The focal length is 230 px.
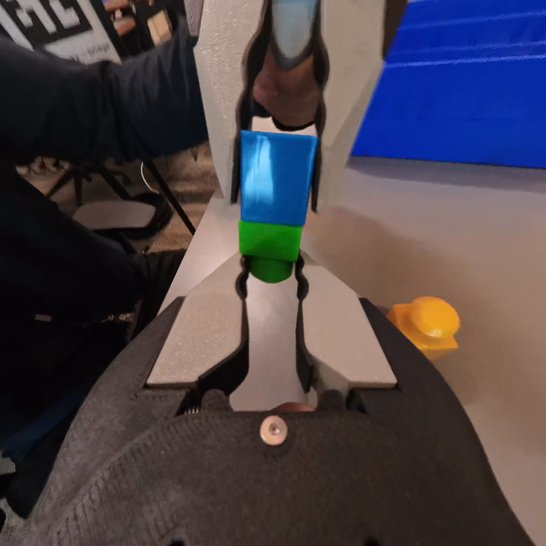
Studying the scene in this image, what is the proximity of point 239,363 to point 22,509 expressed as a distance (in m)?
0.501

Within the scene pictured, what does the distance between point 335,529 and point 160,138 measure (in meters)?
0.370

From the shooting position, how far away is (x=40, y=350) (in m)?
0.284

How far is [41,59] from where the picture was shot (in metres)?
0.256

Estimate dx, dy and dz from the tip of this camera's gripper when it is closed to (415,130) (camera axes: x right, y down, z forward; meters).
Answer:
(0.165, -0.149, 0.111)

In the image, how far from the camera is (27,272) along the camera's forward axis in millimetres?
276

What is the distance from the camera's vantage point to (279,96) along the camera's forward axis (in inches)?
6.07

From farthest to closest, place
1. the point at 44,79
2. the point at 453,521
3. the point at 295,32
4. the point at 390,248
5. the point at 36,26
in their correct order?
the point at 36,26, the point at 44,79, the point at 390,248, the point at 295,32, the point at 453,521

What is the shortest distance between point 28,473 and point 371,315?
52.0 cm

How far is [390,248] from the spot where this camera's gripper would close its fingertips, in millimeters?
145

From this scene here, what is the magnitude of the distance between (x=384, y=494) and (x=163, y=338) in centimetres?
6.8

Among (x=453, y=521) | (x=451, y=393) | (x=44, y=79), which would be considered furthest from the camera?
(x=44, y=79)

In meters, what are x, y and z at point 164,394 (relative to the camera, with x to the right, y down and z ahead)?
(-0.029, 0.032, 0.060)

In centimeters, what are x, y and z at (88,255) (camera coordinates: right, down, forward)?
(-28.3, -2.7, 35.2)

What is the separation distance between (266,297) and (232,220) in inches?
4.80

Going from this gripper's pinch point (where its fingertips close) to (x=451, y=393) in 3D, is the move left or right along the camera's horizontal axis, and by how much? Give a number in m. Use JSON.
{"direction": "right", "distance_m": 0.048}

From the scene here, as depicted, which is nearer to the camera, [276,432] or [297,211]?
[276,432]

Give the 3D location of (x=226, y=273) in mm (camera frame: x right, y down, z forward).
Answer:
(-22, 0, 108)

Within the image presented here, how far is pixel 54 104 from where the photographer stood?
0.877 feet

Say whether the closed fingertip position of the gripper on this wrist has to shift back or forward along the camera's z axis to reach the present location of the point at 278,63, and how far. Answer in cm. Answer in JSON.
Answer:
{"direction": "back", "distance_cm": 1.8}

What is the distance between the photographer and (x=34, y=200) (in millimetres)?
295

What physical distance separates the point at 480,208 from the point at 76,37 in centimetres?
89.7

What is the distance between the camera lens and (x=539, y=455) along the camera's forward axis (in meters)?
0.139

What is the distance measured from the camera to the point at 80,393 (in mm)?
336

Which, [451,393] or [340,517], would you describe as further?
[451,393]

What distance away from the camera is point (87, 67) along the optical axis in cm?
27.1
